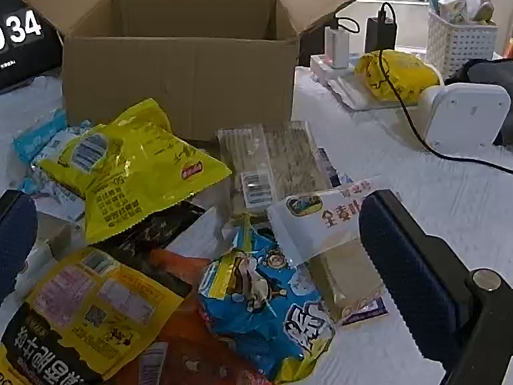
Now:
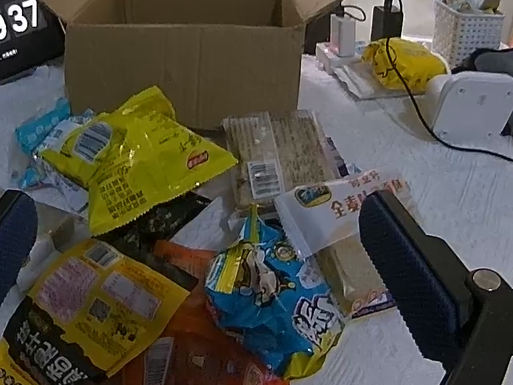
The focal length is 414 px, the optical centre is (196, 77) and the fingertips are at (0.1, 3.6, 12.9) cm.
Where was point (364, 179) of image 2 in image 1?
[355, 190]
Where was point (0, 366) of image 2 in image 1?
out of view
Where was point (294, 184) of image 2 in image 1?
[286, 194]
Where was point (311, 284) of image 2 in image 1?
[302, 292]
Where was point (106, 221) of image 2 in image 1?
[102, 230]
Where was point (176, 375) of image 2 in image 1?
[170, 379]
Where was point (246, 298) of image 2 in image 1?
[238, 305]
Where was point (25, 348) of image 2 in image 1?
[23, 352]
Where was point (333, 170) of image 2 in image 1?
[324, 181]
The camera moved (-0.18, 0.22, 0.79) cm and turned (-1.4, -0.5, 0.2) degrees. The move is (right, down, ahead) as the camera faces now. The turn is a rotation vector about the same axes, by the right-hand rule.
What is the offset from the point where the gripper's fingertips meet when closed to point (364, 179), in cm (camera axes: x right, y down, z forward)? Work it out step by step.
In image 1: (355, 190)
Lens distortion: too large to triangulate
Estimated depth: about 28.9 cm
Right of the camera: about 12.7 cm
Down from the camera: about 7.8 cm
Offset = (right, down, depth) - fingertips = (12.7, 7.8, 28.9) - (0.1, 3.6, 12.9) = (12.6, 4.2, 16.0) cm
If I closed now, would that point be between the fingertips? no
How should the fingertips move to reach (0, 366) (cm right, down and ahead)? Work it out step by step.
In image 1: out of view, so can't triangulate
Estimated depth: about 20.2 cm
Right of the camera: about -13.1 cm
Down from the camera: about 19.3 cm
Offset = (right, down, depth) - fingertips = (-13.1, 19.3, 20.2) - (0.1, 3.6, 12.9) = (-13.2, 15.7, 7.3) cm
If I closed now, would that point be between the fingertips? no
